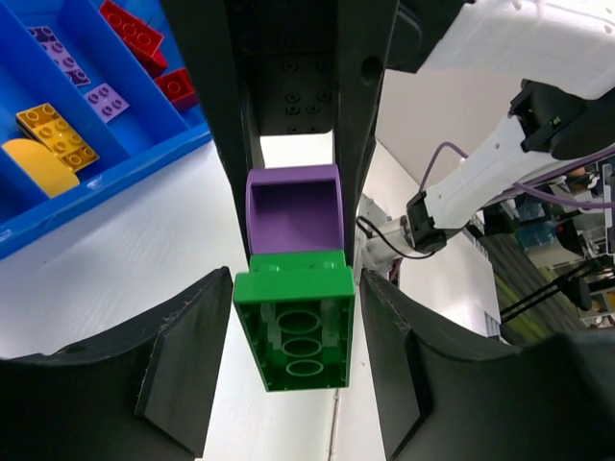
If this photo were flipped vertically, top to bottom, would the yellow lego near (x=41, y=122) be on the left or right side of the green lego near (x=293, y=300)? left
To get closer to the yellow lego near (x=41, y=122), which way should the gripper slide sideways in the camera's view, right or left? left
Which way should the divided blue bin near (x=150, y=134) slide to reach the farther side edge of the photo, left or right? right
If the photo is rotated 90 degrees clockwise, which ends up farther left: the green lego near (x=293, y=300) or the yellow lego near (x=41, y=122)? the green lego
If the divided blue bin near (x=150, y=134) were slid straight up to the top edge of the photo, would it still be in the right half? no
